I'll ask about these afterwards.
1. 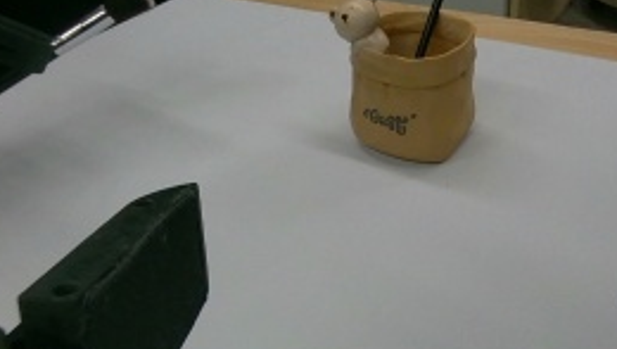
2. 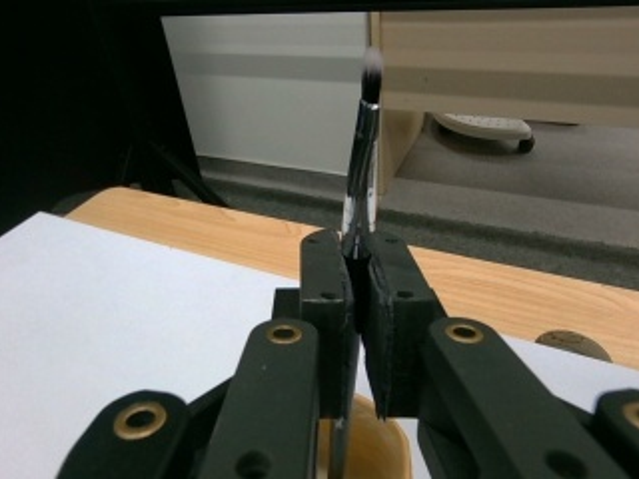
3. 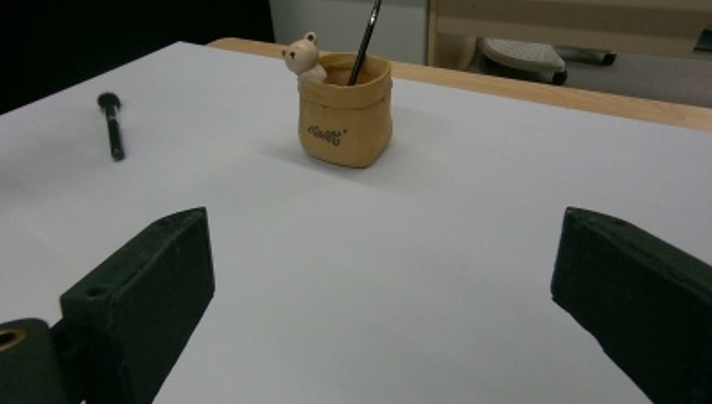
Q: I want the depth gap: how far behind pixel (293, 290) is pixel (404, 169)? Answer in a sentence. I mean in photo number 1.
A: From the viewpoint, pixel (404, 169) is farther than pixel (293, 290) by approximately 0.059 m.
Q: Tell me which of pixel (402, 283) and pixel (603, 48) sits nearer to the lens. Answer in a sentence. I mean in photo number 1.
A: Between pixel (402, 283) and pixel (603, 48), the one closer to the camera is pixel (402, 283).
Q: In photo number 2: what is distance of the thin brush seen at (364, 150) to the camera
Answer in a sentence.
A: The z-distance from the camera to the thin brush seen at (364, 150) is 0.094 m.
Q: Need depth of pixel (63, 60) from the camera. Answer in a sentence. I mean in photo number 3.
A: The depth of pixel (63, 60) is 1.105 m.
